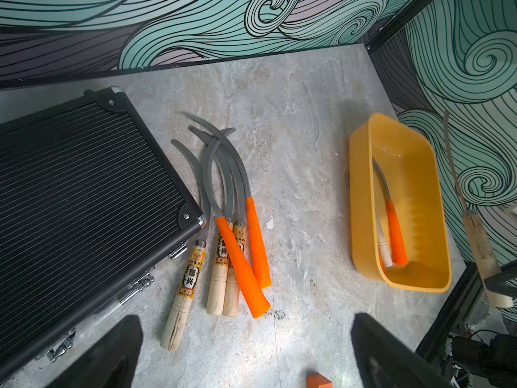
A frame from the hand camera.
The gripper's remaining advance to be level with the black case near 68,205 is 14.2 cm.
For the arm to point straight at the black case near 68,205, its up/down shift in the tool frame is 2.4 cm down.
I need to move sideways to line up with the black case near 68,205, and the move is 19.1 cm left.
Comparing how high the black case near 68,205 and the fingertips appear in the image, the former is higher.
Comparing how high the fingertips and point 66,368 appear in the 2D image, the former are higher.
